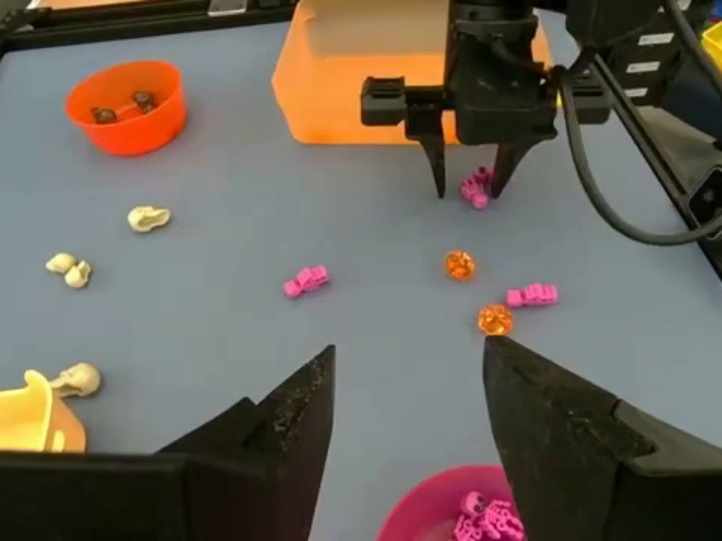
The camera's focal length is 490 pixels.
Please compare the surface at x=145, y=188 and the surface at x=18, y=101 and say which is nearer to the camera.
surface at x=145, y=188
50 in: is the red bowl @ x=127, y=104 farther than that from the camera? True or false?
False
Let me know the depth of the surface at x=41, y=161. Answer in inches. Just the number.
19.6
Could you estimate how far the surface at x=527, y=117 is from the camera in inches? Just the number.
11.9
